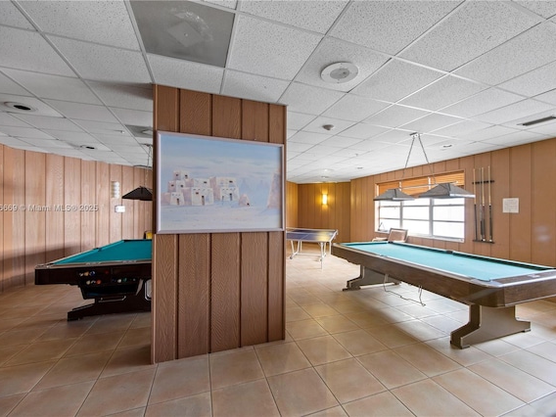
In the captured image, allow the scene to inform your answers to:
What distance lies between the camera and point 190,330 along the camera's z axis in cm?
246

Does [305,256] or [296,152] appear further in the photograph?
[305,256]

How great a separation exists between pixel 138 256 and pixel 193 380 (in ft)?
6.60

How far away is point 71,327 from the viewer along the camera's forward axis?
3095 millimetres

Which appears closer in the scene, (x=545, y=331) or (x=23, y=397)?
(x=23, y=397)

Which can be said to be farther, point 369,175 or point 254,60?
point 369,175

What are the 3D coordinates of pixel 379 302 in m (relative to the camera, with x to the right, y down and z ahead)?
(1.54, 1.42, 3.79)

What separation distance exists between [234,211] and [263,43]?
146 cm

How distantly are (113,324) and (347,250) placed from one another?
3.48 meters

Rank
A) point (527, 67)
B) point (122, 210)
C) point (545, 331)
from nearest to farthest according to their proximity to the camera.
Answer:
point (527, 67), point (545, 331), point (122, 210)

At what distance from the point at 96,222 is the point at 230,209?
488 centimetres

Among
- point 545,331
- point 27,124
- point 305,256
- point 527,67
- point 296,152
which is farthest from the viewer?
point 305,256

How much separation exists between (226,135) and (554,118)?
12.7 feet

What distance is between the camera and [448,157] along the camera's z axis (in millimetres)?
5081

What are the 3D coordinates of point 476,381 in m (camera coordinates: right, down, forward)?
(1.64, 1.42, 2.05)

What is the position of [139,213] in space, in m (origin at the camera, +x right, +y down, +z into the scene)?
(-3.52, 0.14, 6.64)

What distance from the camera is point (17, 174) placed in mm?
4636

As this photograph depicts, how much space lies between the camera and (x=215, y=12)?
154cm

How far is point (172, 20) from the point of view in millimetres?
1599

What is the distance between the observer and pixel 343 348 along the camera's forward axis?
2552 mm

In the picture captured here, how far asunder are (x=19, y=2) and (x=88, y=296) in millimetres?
3001

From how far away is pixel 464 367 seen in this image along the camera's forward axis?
223cm

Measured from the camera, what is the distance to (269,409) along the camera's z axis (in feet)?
5.95
